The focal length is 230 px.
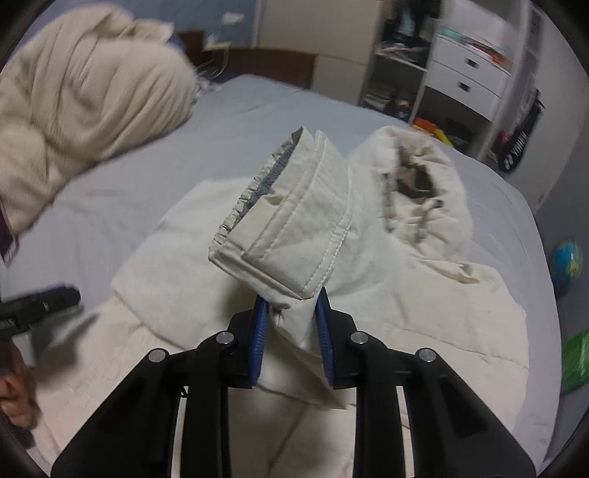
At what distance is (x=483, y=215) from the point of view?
44.2cm

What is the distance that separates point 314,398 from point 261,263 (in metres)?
0.15

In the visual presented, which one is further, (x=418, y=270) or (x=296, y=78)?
(x=296, y=78)

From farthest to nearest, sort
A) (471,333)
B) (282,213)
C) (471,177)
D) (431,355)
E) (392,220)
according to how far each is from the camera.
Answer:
(471,177), (392,220), (471,333), (282,213), (431,355)

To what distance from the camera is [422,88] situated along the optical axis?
3.393 ft

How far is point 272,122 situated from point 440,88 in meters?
1.20

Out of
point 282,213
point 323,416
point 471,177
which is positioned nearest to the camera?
point 282,213

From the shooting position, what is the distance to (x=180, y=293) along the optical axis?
0.18 metres

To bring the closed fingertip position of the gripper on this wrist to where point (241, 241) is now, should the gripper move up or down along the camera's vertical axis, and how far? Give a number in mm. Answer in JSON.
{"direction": "up", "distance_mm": 36}

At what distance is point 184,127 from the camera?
58.5 cm

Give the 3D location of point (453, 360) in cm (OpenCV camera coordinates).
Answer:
(19.0, 14.3, 19.1)

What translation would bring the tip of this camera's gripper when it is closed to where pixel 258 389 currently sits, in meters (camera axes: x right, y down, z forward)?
(-0.032, 0.096, 0.040)

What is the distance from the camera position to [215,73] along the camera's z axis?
1.01m

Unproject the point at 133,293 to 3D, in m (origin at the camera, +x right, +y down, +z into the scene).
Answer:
(-0.161, 0.054, 0.183)

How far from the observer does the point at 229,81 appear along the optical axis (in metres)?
0.95

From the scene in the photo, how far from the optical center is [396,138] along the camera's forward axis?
1.161ft

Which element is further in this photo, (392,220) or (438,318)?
(392,220)

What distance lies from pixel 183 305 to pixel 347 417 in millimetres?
180

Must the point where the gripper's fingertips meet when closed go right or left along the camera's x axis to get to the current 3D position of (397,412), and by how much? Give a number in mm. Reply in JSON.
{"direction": "right", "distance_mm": 26}

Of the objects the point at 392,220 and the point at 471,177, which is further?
the point at 471,177

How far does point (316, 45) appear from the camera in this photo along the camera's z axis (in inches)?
44.03

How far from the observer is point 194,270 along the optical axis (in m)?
0.19

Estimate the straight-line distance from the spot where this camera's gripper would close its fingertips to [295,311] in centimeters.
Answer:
2.2

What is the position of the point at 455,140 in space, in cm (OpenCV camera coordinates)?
(124.0, -76.2, 129.2)

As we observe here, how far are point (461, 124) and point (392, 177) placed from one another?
1788 mm

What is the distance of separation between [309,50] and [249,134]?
1.22 m

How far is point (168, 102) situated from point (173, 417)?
0.69 meters
